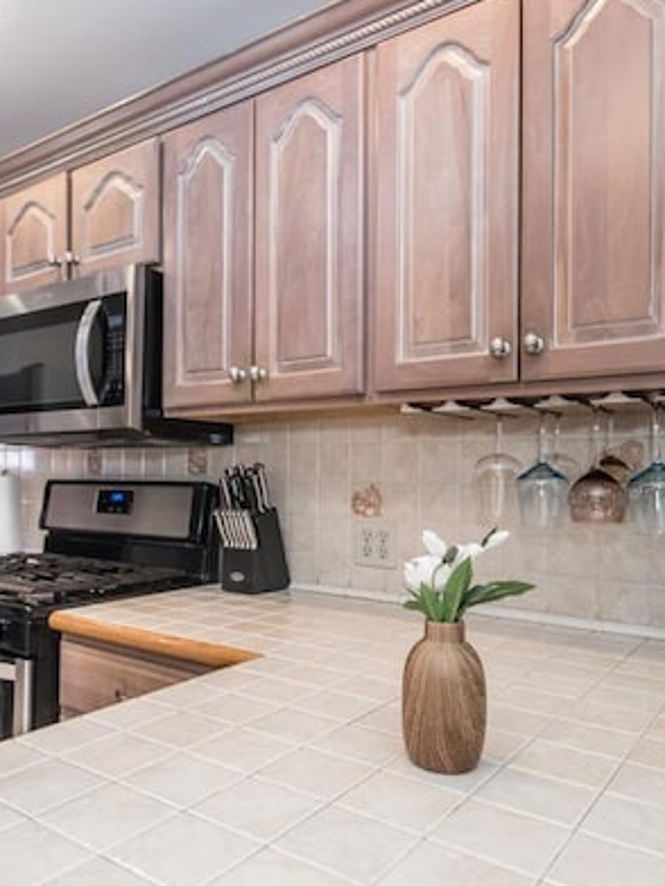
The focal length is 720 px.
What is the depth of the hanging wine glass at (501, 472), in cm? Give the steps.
Edges: (504, 419), (482, 518)
True size ~ 24.4 cm
Size in pixels = sqrt((504 - 482)**2 + (518 - 419)**2) = 101 px
Depth = focal length * true size / size in pixels = 720 * 24.4 / 101 = 173.9 cm
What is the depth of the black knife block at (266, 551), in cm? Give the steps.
Edges: (246, 509), (246, 594)
True size ~ 23.8 cm
Size in pixels = 594 - 509 = 85 px
Depth = focal length * true size / size in pixels = 720 * 23.8 / 85 = 201.6 cm
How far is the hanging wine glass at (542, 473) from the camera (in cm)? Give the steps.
Edges: (543, 415), (543, 528)
True size ~ 25.6 cm
Size in pixels = 528 - 415 = 113 px
Depth = focal length * true size / size in pixels = 720 * 25.6 / 113 = 163.1 cm
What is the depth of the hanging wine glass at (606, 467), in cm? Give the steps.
Edges: (606, 416), (593, 524)
True size ~ 23.5 cm
Size in pixels = sqrt((606 - 593)**2 + (524 - 416)**2) = 109 px
Depth = focal length * true size / size in pixels = 720 * 23.5 / 109 = 155.2 cm
